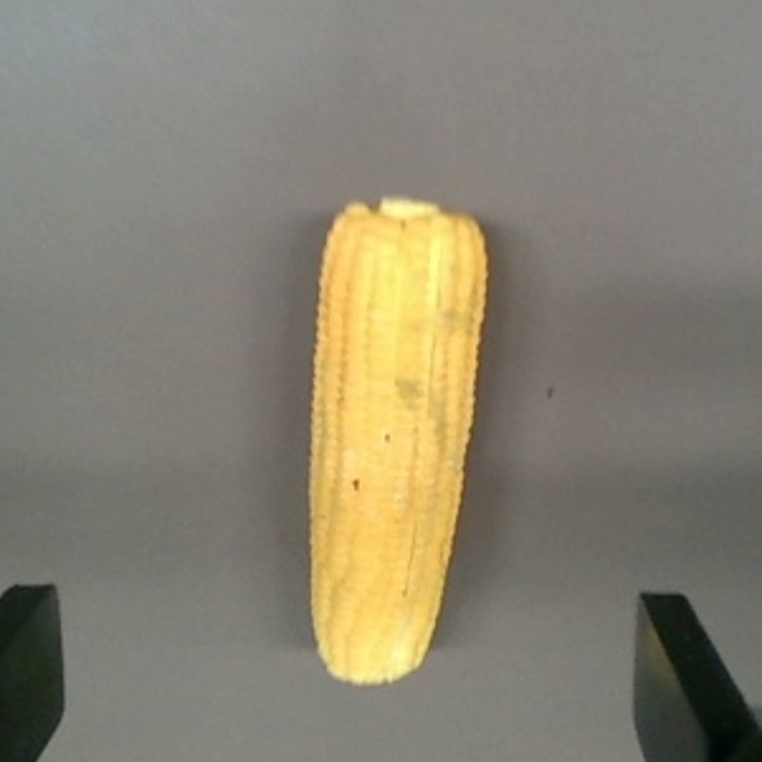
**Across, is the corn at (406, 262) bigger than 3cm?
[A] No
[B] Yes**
B

